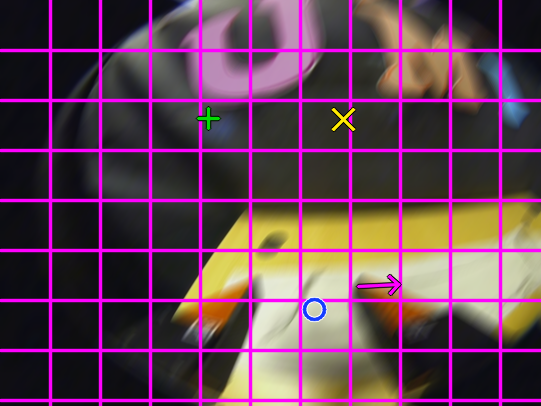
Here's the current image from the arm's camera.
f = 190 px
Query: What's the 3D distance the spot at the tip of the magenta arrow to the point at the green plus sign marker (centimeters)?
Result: They're about 51.3cm apart.
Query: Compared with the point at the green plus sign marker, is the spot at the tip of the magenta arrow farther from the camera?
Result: nope
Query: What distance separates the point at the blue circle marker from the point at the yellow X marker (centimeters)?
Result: 37.3cm
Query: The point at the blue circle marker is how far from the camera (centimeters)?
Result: Close to 22.6cm.
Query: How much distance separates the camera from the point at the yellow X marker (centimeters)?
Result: Its depth is about 29.9cm.
